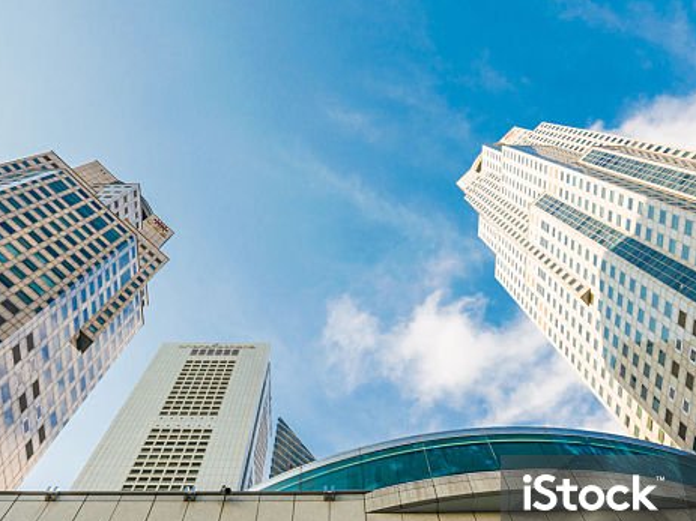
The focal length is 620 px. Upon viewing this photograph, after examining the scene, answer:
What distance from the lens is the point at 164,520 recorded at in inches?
700

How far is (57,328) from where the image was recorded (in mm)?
68347

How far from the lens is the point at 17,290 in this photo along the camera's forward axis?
6403 centimetres

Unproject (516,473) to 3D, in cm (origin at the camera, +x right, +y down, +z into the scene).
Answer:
(528, 680, 1860)

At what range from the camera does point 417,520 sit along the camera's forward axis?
17842mm

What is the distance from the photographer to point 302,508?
1832 centimetres

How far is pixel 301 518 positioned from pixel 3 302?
54206 mm

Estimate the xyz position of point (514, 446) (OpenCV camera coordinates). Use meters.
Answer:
(7.16, 8.14, 25.58)

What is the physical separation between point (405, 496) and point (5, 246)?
64.0m

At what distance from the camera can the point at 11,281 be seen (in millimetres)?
64631

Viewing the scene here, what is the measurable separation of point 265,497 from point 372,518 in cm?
352

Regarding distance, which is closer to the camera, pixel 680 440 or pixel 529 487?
pixel 529 487

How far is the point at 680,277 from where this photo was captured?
7036cm

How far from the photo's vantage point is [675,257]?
243 ft

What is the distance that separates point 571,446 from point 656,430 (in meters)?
54.2

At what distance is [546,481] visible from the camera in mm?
18535

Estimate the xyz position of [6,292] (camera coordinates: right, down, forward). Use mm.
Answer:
(-34543, 3682, 62659)

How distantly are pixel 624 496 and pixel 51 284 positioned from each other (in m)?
66.4

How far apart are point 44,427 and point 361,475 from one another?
5109 centimetres
